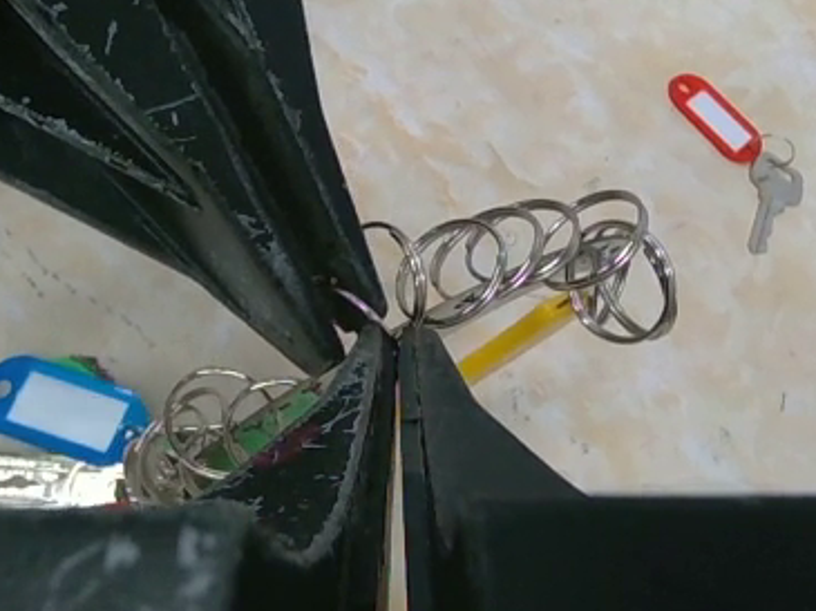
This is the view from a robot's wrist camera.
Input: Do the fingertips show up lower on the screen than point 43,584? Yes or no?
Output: No.
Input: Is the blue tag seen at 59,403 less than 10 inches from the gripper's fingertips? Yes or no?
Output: Yes.
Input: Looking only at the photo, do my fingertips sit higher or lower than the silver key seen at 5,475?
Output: Higher.
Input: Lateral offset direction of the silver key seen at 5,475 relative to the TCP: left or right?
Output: Left.
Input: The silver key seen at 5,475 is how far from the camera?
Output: 9.1 inches.
